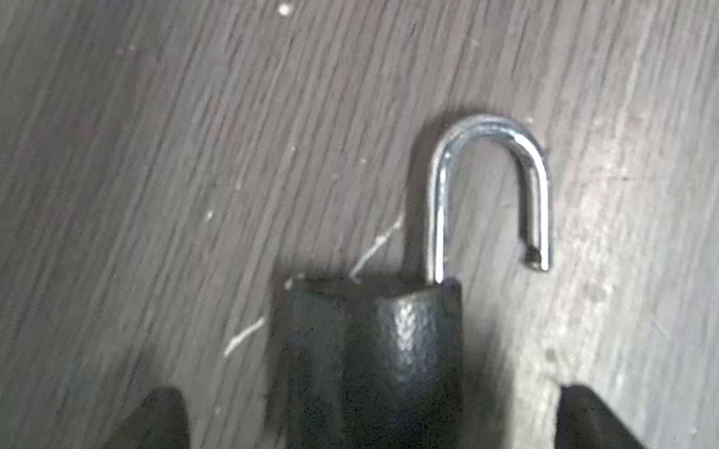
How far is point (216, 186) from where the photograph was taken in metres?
0.117

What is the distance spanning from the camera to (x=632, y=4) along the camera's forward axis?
0.119 meters

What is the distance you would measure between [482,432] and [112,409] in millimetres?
71

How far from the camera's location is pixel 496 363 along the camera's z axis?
0.397 ft

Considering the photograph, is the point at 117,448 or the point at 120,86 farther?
the point at 120,86

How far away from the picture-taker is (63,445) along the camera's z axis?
0.118 meters

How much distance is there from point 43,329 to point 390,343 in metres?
0.067

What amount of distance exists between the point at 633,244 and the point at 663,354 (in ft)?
0.068

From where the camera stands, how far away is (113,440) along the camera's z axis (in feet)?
0.282

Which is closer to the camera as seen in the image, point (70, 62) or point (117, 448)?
point (117, 448)

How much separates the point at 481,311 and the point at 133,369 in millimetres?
68

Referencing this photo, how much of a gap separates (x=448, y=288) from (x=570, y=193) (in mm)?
34

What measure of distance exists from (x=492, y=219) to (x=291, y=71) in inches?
1.98

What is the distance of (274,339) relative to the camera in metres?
0.119

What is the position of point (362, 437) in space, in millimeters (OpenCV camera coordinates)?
(1, 33, 108)

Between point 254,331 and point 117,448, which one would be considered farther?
point 254,331

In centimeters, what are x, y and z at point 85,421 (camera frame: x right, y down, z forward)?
(-5.1, 3.3, 11.8)

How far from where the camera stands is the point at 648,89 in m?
0.120

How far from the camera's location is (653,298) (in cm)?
12.2

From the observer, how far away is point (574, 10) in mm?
118

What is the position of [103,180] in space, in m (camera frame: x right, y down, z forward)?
(-0.051, -0.009, 0.116)
